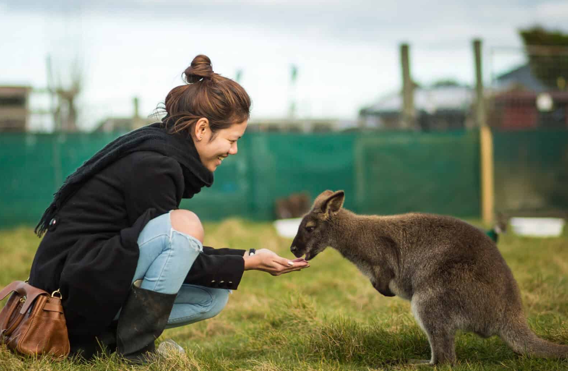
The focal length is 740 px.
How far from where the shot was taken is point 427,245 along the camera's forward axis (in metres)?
4.03

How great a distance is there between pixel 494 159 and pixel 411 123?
4.71ft

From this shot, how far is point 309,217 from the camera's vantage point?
4597mm

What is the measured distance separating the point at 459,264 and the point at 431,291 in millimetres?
195

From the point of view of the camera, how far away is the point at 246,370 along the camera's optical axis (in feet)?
11.8

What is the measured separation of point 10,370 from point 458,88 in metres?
11.5

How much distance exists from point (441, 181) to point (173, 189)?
29.0 ft

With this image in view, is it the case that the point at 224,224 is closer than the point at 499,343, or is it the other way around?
the point at 499,343

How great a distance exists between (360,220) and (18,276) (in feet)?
11.7

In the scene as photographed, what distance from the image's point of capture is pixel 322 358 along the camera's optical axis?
12.7 feet

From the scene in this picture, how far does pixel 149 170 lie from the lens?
11.2 feet

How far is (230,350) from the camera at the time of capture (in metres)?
4.32

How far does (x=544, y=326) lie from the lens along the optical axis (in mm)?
4406

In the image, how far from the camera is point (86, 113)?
1222 cm

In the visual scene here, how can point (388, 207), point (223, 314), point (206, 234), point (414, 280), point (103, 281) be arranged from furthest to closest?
point (388, 207), point (206, 234), point (223, 314), point (414, 280), point (103, 281)

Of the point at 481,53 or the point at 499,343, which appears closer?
the point at 499,343

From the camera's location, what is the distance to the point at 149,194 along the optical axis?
11.3 ft

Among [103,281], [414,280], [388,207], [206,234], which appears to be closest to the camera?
[103,281]

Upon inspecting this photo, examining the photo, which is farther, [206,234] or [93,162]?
[206,234]

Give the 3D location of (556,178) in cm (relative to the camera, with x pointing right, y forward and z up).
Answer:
(444, 1222, 12)

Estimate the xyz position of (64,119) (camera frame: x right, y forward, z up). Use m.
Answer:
(-3.50, 11.66, 1.04)

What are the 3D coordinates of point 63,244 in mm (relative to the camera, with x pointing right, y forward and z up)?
(-1042, 3486, -279)

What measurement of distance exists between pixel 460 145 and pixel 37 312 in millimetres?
9543
